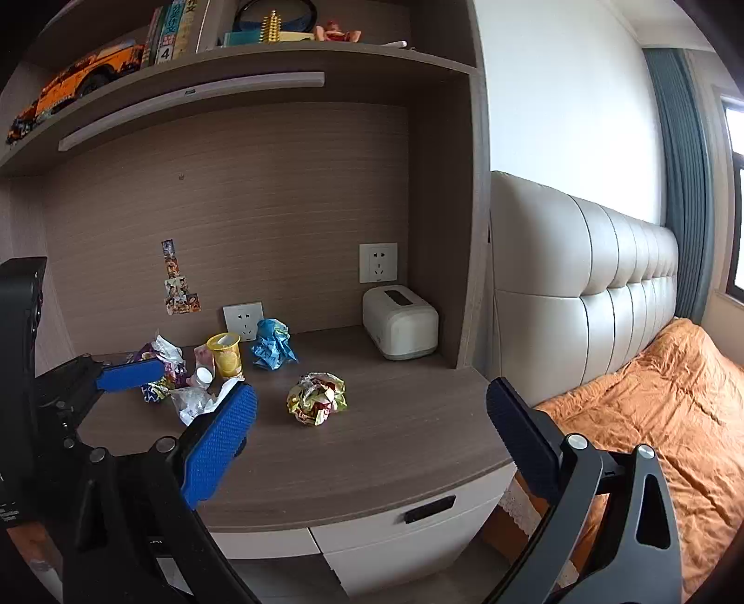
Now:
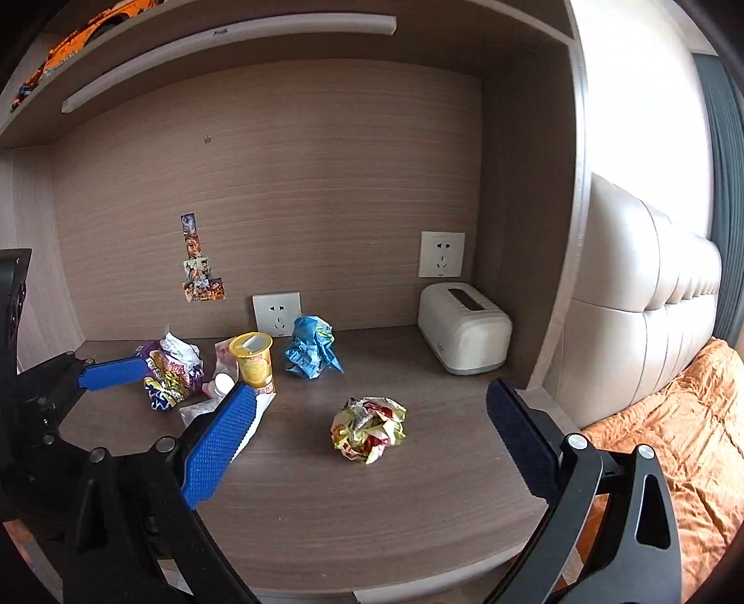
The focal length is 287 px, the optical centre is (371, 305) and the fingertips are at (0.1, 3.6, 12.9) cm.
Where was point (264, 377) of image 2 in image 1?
[235, 367]
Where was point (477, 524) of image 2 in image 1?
[409, 469]
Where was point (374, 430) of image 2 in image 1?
[319, 397]
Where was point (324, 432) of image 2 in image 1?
[282, 404]
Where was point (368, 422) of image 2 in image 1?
[314, 392]
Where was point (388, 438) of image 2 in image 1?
[330, 403]
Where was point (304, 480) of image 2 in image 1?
[268, 442]
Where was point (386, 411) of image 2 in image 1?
[330, 385]
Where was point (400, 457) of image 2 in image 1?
[345, 422]
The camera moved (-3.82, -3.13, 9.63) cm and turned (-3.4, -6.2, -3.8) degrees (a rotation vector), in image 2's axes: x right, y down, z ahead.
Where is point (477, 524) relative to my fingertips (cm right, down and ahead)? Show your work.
Match in image 1: (409, 469)
Lens distortion: too large to triangulate
Depth ≈ 19.9 cm
Right of the camera ≈ 10.1 cm
Down from the camera ≈ 20.9 cm
From the fingertips = (right, down, depth) - fingertips = (10.1, 20.9, 19.9) - (0.1, 3.6, 12.9) = (10.0, 17.3, 7.0) cm
Would closing now pinch that exact spot? no
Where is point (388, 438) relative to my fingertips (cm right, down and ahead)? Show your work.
Match in image 1: (330, 403)
Lens distortion: too large to triangulate
Depth ≈ 26.6 cm
Right of the camera ≈ 1.7 cm
Down from the camera ≈ 13.4 cm
From the fingertips = (right, down, depth) - fingertips = (1.7, 13.4, 26.6) - (0.1, 3.6, 12.9) = (1.6, 9.8, 13.7) cm
Would closing now pinch that exact spot? no
